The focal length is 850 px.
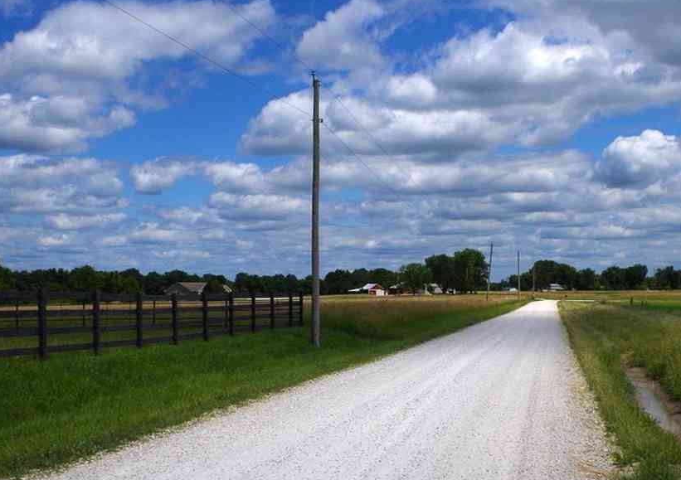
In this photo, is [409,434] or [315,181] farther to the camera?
[315,181]

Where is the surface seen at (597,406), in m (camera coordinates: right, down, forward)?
(4.26, 2.76, 13.66)

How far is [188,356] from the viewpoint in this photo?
65.2ft

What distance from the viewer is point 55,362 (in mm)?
15856

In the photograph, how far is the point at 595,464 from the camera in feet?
30.0

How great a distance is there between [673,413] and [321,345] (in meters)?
14.2

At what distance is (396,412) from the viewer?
12.7 m

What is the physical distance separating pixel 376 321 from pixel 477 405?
2484 centimetres

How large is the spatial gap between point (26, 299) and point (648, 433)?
36.8 ft

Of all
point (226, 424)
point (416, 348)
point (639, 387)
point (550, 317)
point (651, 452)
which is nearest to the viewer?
point (651, 452)

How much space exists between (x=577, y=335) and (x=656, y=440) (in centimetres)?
2678

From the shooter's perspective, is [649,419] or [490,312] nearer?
[649,419]

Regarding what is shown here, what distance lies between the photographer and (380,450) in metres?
9.71

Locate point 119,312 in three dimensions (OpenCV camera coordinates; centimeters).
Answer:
(-517, 173, 2037)

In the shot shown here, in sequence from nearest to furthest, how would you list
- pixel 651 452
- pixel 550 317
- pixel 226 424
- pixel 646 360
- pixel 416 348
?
1. pixel 651 452
2. pixel 226 424
3. pixel 646 360
4. pixel 416 348
5. pixel 550 317

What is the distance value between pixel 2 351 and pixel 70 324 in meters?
3.06

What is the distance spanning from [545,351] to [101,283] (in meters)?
40.7

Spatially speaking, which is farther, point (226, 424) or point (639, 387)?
point (639, 387)

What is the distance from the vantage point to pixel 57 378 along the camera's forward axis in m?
14.8

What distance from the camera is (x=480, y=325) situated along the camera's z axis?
47.9 meters

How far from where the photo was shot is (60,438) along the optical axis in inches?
411

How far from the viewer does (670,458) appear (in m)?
9.51

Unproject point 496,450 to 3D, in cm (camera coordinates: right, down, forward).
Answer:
(184, 248, 977)
